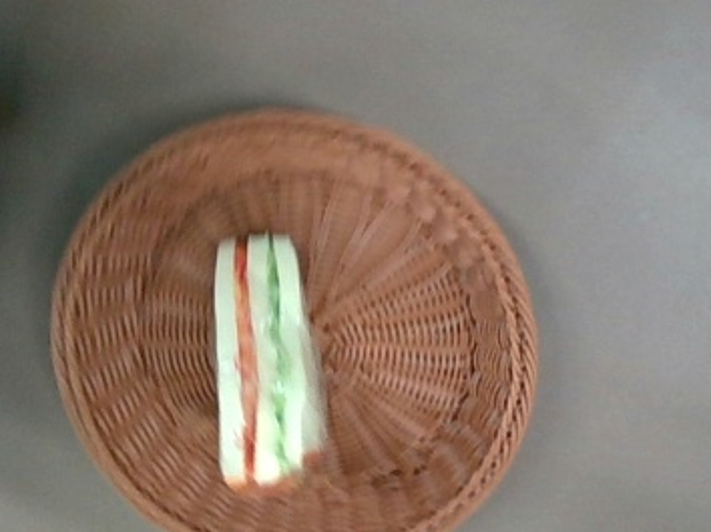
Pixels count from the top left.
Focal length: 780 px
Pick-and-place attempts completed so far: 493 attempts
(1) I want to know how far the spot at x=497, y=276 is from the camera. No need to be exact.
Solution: 45 cm.
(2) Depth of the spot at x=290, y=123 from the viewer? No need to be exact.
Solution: 45 cm.
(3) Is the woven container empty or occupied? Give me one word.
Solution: Occupied
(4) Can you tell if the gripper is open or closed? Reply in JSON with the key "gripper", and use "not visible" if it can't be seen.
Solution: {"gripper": "not visible"}
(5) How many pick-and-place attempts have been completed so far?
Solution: 493 attempts
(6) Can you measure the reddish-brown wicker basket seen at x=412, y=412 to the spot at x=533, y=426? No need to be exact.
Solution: 9 cm.
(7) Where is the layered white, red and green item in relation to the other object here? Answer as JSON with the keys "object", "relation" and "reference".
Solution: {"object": "sandwich", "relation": "in", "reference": "wicker basket"}
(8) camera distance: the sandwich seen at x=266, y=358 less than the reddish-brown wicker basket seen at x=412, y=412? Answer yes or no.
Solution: Yes.
